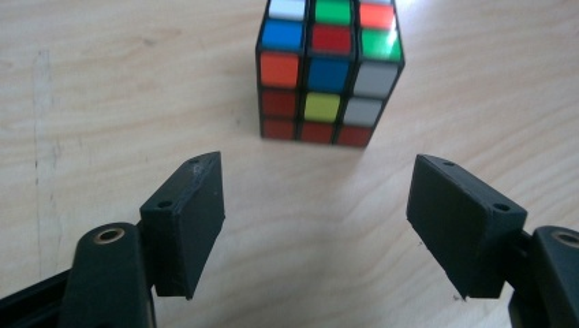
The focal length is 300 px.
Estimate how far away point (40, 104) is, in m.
0.162
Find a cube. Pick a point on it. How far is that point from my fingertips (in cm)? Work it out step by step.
Where the fingertips would meet: pixel (314, 184), depth ≈ 11.4 cm
Cube: pixel (328, 67), depth ≈ 11.3 cm
Ahead = object depth - fingertip depth = 11.3 - 11.4 = -0.1 cm
Right of the fingertips ≈ 0.5 cm
Down from the fingertips ≈ -4.4 cm
Straight-line distance = √(ahead² + right² + down²) = √((-0.1)² + 0.5² + (-4.4)²) = 4.4 cm
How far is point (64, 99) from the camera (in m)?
0.164
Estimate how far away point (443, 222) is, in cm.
8.3
